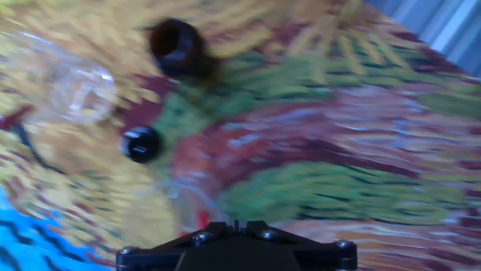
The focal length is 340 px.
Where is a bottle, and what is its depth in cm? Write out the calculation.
Location: (176, 46)
Edges: (155, 60), (202, 40)
Span in pixels = √((202 − 155)² + (60 − 40)²) = 51 px
Actual span ≈ 5.1 cm
Depth = focal length × actual span / span in pixels = 340 × 5.1 / 51 = 34.0 cm
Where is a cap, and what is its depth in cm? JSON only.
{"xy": [140, 143], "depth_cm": 40.8}
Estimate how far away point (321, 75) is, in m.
0.39
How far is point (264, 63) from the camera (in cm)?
40.2
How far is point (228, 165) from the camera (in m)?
0.40
